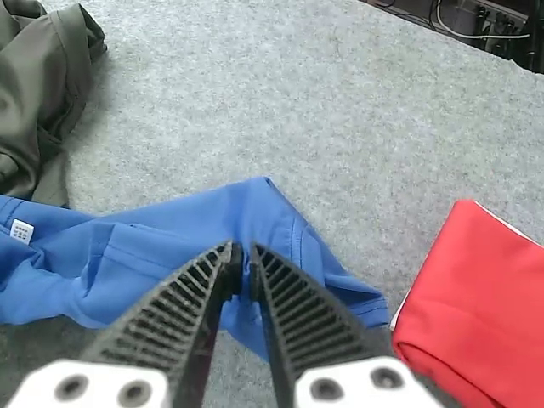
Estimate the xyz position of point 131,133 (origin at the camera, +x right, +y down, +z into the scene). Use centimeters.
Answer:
(-12.4, -5.9, 35.1)

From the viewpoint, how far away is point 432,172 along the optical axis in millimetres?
363

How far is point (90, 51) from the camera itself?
366 mm

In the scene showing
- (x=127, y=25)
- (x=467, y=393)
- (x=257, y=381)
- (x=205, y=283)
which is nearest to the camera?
(x=205, y=283)

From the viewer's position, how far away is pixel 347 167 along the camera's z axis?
14.05 inches

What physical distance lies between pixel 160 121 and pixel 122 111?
36mm

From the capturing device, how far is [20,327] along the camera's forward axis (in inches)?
11.01

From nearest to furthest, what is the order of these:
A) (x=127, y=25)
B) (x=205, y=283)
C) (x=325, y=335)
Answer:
(x=325, y=335) < (x=205, y=283) < (x=127, y=25)

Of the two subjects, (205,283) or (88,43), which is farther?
(88,43)

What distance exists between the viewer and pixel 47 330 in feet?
0.919

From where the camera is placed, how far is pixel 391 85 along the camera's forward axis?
1.317 ft

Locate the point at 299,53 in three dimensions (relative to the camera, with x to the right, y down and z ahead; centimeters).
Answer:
(3.3, -15.4, 40.8)

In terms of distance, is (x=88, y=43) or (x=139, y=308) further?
(x=88, y=43)

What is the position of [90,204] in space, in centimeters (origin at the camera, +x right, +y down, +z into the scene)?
(-14.7, 0.5, 32.1)

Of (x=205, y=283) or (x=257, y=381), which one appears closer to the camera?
(x=205, y=283)

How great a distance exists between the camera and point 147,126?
1.167 feet

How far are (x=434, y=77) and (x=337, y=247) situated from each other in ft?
0.734

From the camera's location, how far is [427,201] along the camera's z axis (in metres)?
0.350

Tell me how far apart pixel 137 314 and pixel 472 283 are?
0.269m

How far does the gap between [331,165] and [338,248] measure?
80 millimetres

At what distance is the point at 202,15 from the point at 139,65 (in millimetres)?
93

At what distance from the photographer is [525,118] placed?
0.398 meters
